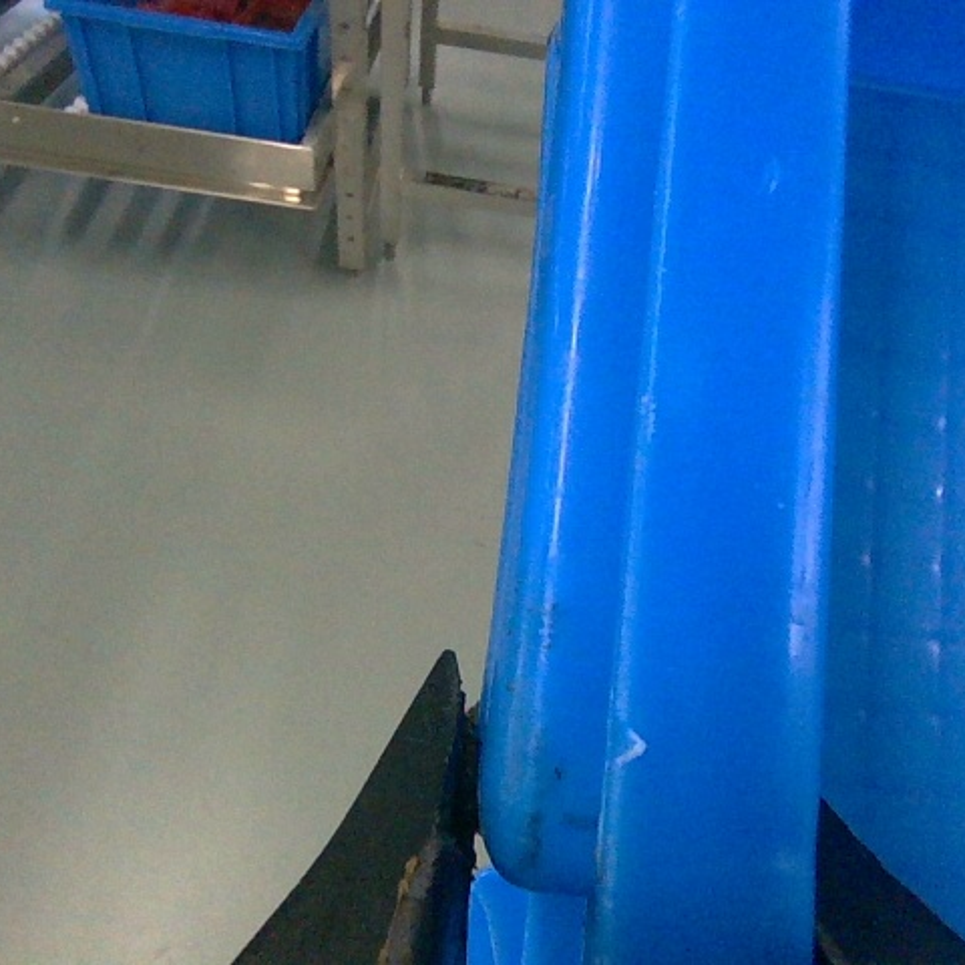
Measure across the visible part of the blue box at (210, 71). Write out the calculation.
Actual size ≈ 34.0 cm
Edges: (77, 71), (326, 71)
Apparent size = 326 − 77 = 249 px
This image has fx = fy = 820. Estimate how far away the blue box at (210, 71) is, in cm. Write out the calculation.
Depth = focal length × actual size ÷ apparent size = 820 × 34.0 ÷ 249 = 112.0 cm
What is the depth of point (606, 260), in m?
0.072
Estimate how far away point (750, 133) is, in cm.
6.7
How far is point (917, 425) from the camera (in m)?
0.236
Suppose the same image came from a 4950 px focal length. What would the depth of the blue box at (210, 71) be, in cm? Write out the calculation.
Depth = focal length × actual size ÷ apparent size = 4950 × 34.0 ÷ 249 = 675.9 cm
